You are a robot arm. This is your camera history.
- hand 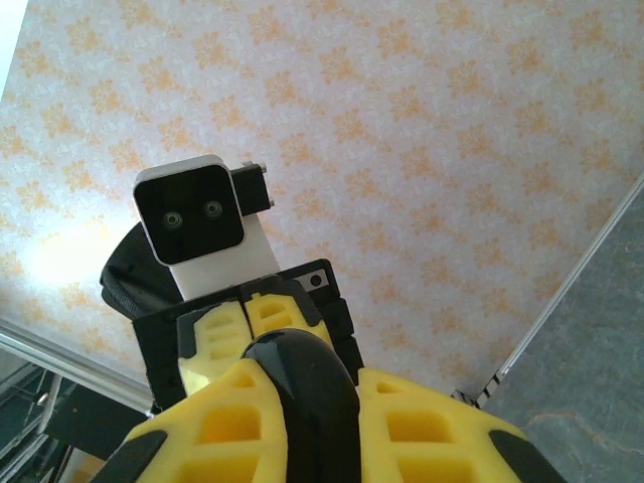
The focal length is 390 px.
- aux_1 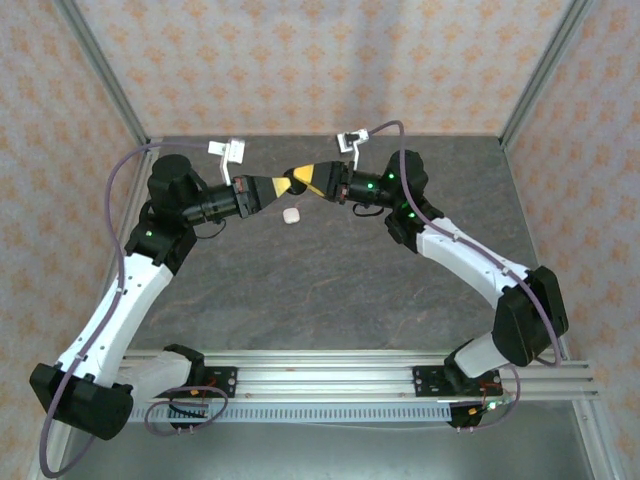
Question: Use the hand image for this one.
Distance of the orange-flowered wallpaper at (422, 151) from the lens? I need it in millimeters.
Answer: I'd estimate 630 millimetres.

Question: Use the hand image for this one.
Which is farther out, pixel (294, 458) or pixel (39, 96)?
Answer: Pixel (39, 96) is deeper.

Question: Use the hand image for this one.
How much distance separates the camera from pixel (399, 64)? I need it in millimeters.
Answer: The camera is 599 millimetres from pixel (399, 64).

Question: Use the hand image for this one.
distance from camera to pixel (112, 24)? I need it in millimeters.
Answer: Looks like 602 millimetres.

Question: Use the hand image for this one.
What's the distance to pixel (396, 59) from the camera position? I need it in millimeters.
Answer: 597 millimetres or so.

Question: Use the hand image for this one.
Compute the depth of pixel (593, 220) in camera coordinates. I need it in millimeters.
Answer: Roughly 646 millimetres.

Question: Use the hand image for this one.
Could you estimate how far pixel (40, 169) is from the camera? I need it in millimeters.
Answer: Its depth is about 663 millimetres.

